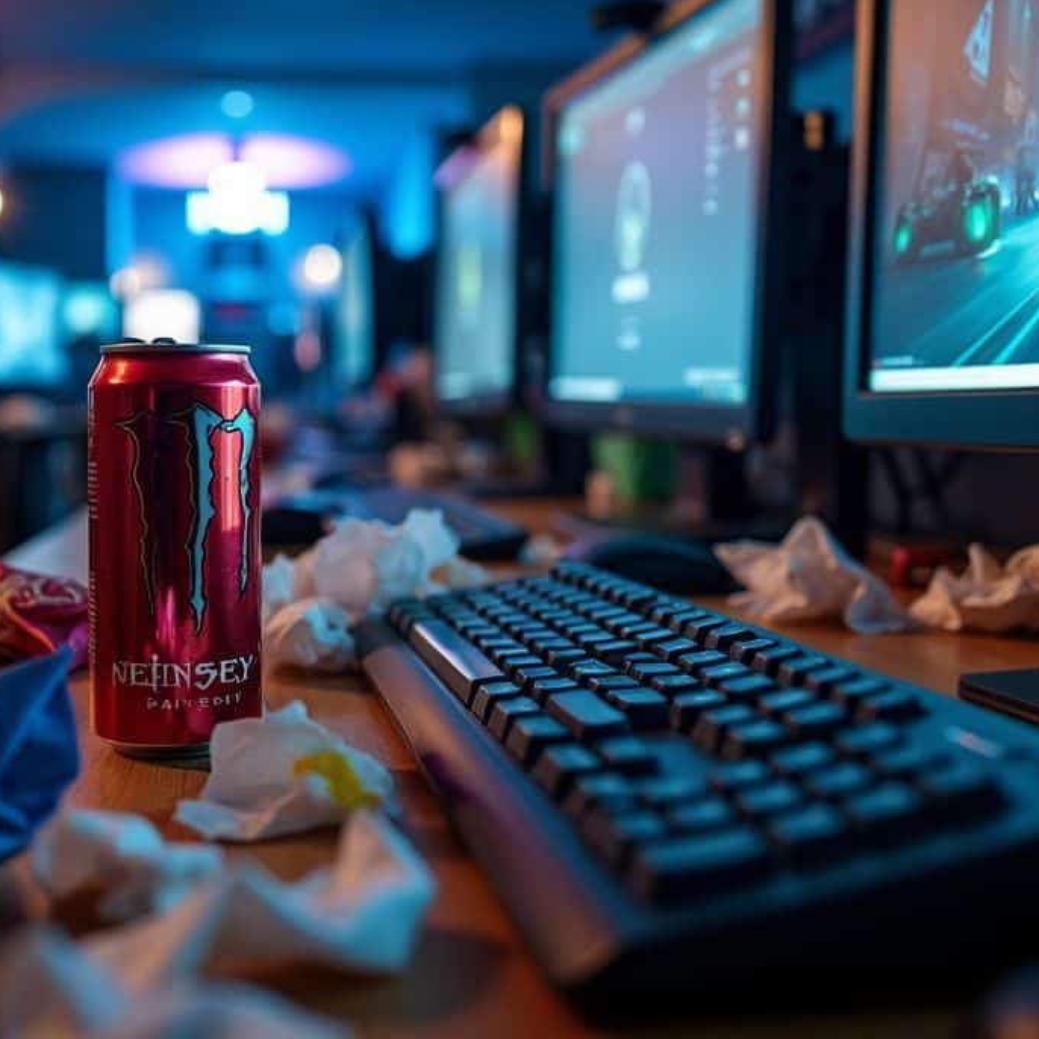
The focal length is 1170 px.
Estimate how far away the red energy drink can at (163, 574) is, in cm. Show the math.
Opposite edges: (171, 340), (176, 757)
Physical span: about 17.1 cm
Span in the image = sqrt((176 - 171)^2 + (757 - 340)^2) = 417 px
Depth = focal length * physical span / span in the image = 1170 * 17.1 / 417 = 48.0 cm
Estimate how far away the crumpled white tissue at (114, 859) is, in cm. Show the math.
Opposite edges: (37, 835), (183, 895)
Physical span: about 4.7 cm
Span in the image = sqrt((183 - 37)^2 + (895 - 835)^2) = 158 px
Depth = focal length * physical span / span in the image = 1170 * 4.7 / 158 = 34.8 cm
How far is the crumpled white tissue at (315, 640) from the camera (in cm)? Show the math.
Opposite edges: (263, 635), (354, 635)
Physical span: about 5.4 cm
Span in the image = 354 - 263 = 91 px
Depth = focal length * physical span / span in the image = 1170 * 5.4 / 91 = 69.4 cm
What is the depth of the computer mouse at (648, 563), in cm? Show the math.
Opposite edges: (567, 549), (735, 587)
Physical span: about 13.1 cm
Span in the image = sqrt((735 - 567)^2 + (587 - 549)^2) = 172 px
Depth = focal length * physical span / span in the image = 1170 * 13.1 / 172 = 89.1 cm
